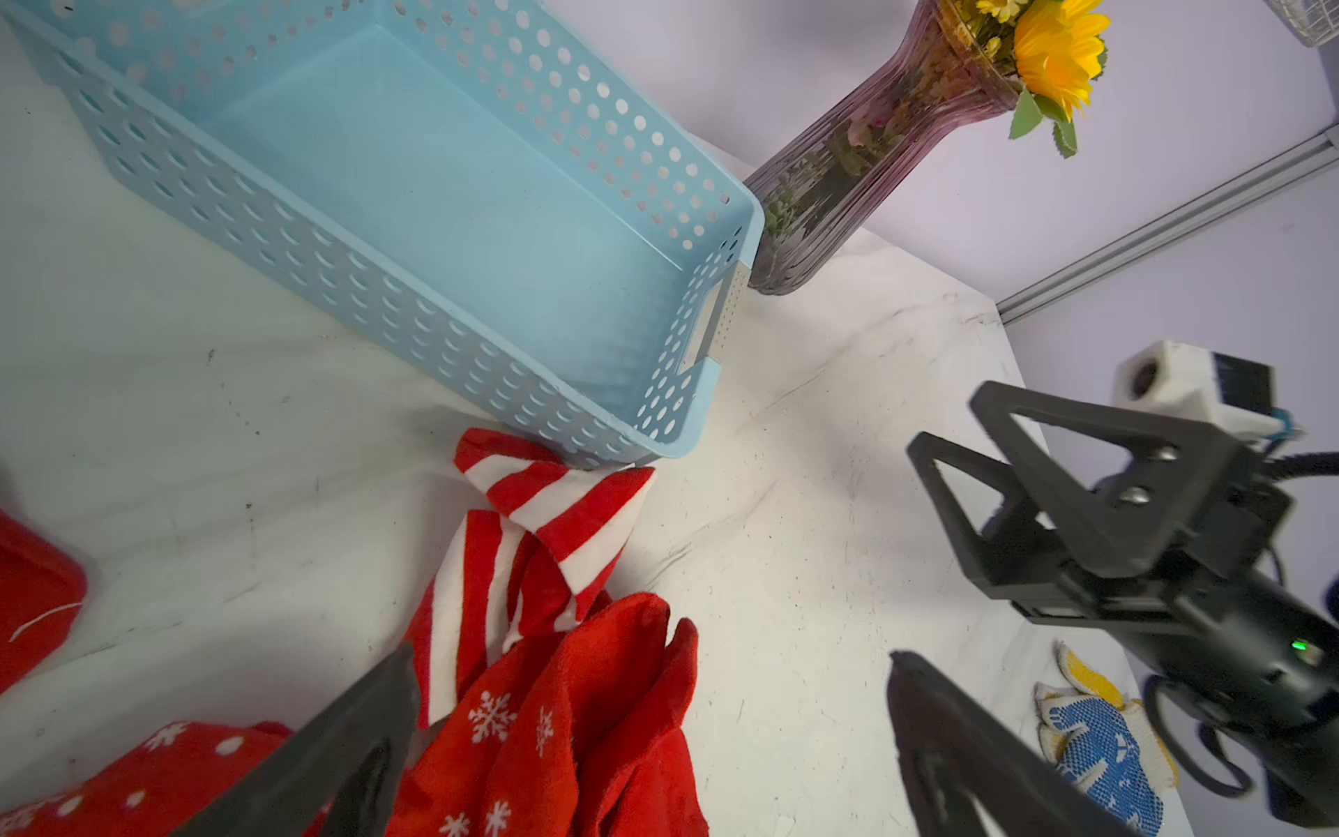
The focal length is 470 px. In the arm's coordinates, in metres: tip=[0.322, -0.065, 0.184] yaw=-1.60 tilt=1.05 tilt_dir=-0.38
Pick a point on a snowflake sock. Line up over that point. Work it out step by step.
Snowflake sock: pixel (536, 718)
Going straight down, the gripper lands at: (485, 676)
Gap right in the image ≈ 0.014 m
Gap up in the image ≈ -0.015 m
Image right, in the arm's axes = (cos(yaw), sin(yaw)) = (cos(-1.60), sin(-1.60)) = (-0.029, -1.000)
Image up, in the arm's axes = (-sin(yaw), cos(yaw)) = (1.000, -0.029)
Move = gap right × image right + gap up × image up = 0.014 × (-0.029, -1.000) + (-0.015) × (1.000, -0.029) = (-0.015, -0.014) m
New position = tip + move = (0.322, -0.065) + (-0.015, -0.014) = (0.307, -0.079) m
Distance to move = √((-0.015)² + (-0.014)²) = 0.021 m
Already lined up (within 0.02 m)? 0.021 ≥ 0.02, so no
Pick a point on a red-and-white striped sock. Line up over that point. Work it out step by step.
Red-and-white striped sock: pixel (558, 508)
Going straight down, the gripper lands at: (485, 676)
Gap right in the image ≈ 0.013 m
Gap up in the image ≈ 0.063 m
Image right, in the arm's axes = (cos(yaw), sin(yaw)) = (cos(-1.60), sin(-1.60)) = (-0.029, -1.000)
Image up, in the arm's axes = (-sin(yaw), cos(yaw)) = (1.000, -0.029)
Move = gap right × image right + gap up × image up = 0.013 × (-0.029, -1.000) + 0.063 × (1.000, -0.029) = (0.063, -0.015) m
New position = tip + move = (0.322, -0.065) + (0.063, -0.015) = (0.385, -0.080) m
Distance to move = √(0.063² + (-0.015)²) = 0.065 m
Already lined up (within 0.02 m)? 0.065 ≥ 0.02, so no
